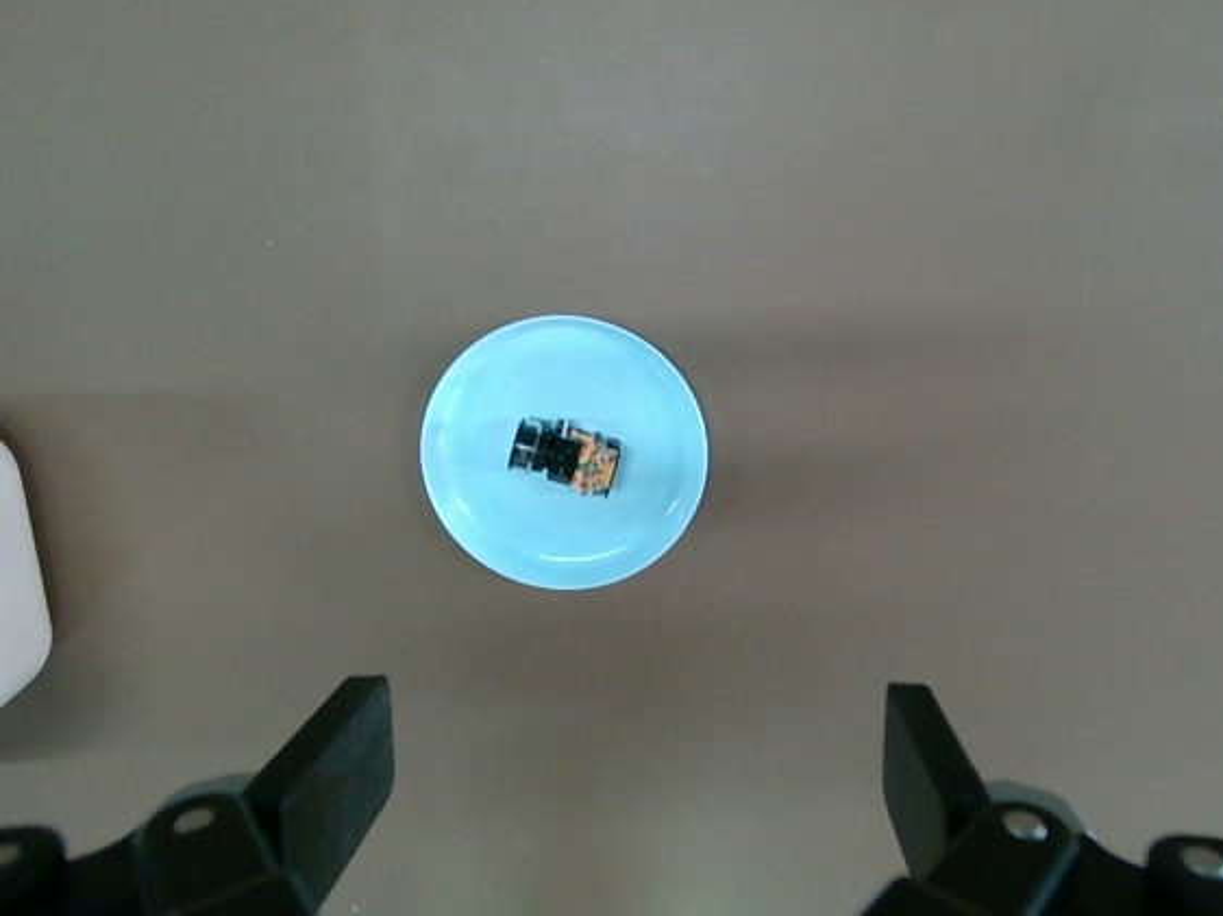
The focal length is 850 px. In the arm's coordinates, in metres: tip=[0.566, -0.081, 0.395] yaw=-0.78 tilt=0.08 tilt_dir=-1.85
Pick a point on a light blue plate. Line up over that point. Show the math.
Light blue plate: at (582, 370)
Spot straight below the gripper: (654, 375)
Offset right in the image: about -0.047 m
Offset up in the image: about 0.004 m
Image right, in the arm's axes = (cos(yaw), sin(yaw)) = (cos(-0.78), sin(-0.78)) = (0.711, -0.703)
Image up, in the arm's axes = (-sin(yaw), cos(yaw)) = (0.703, 0.711)
Move = offset right * image right + offset up * image up = -0.047 * (0.711, -0.703) + 0.004 * (0.703, 0.711) = (-0.031, 0.036) m
New position = tip + move = (0.566, -0.081) + (-0.031, 0.036) = (0.535, -0.045) m
Distance to move = sqrt((-0.031)^2 + 0.036^2) = 0.048 m
Lined up already (within 0.02 m)? 0.048 >= 0.02, so no
